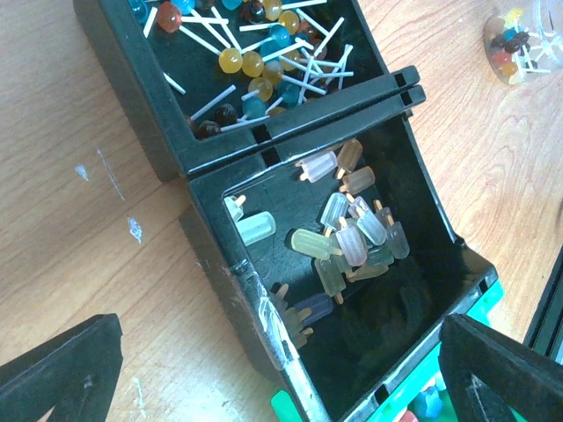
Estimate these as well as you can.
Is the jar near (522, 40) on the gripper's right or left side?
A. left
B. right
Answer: B
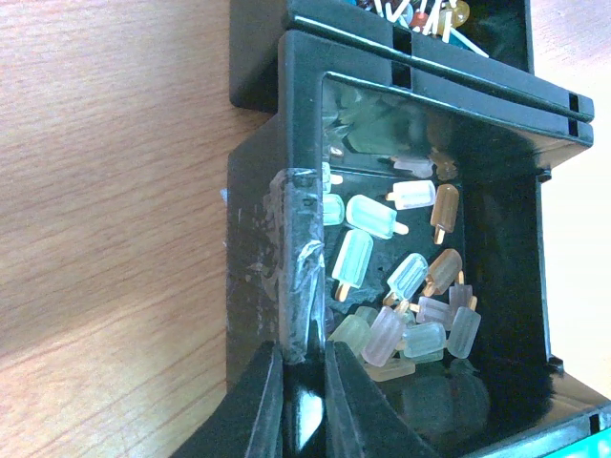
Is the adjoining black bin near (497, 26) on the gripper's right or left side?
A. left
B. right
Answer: B
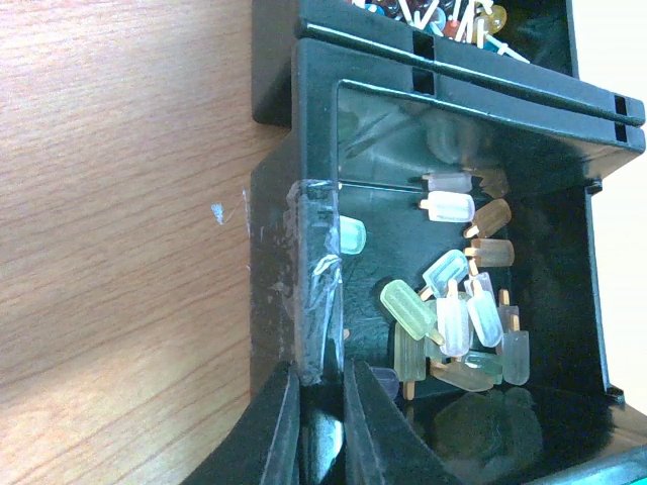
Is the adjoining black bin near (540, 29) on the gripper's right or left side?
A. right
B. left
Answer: A
